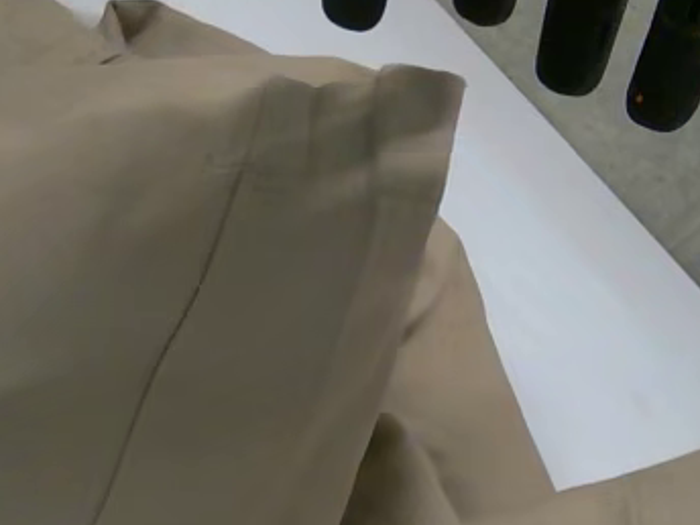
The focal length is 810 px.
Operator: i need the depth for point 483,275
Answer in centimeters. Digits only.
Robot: 55.1
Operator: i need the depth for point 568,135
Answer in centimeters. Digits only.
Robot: 77.5
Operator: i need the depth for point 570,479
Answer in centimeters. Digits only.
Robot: 44.6
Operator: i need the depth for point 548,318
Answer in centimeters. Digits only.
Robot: 55.0
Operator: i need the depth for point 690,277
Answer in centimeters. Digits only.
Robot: 70.1
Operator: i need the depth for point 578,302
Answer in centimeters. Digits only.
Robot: 58.3
